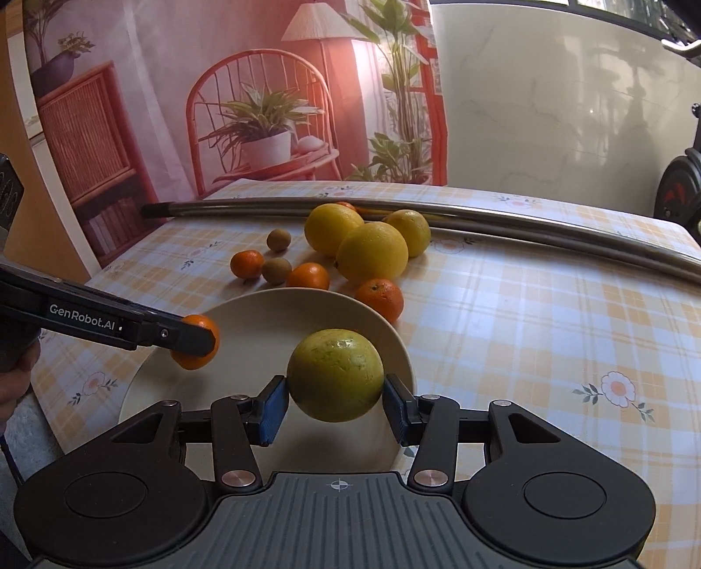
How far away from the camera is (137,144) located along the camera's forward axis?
590 millimetres

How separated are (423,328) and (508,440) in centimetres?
17.6

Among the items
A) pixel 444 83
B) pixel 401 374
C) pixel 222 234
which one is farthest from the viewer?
pixel 444 83

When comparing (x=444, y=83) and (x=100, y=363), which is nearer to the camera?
(x=100, y=363)

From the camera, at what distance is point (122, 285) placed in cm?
38.8

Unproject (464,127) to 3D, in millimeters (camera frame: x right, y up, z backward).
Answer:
(528, 732, -1118)

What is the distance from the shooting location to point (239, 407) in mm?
95

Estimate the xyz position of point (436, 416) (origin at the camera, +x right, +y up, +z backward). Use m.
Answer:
(0.028, -0.031, -0.084)

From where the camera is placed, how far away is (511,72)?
0.880 meters

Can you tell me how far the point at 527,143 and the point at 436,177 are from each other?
1.439 feet

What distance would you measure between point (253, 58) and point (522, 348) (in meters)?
0.846

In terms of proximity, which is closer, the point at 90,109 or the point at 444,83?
the point at 90,109

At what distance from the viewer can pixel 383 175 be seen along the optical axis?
1.022 m

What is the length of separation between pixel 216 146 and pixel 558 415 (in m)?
0.840

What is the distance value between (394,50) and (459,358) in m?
1.041

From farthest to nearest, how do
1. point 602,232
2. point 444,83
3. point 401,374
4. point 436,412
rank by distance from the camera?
point 444,83
point 602,232
point 401,374
point 436,412

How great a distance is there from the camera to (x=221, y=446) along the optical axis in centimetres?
6.9

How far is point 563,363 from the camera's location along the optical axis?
18.5 centimetres

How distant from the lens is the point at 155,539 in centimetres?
3.7

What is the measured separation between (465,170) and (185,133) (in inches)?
43.21

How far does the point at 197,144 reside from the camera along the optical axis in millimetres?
679

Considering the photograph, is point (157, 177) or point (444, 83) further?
point (444, 83)

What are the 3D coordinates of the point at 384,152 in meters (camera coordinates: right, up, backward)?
(0.164, 0.507, -0.981)
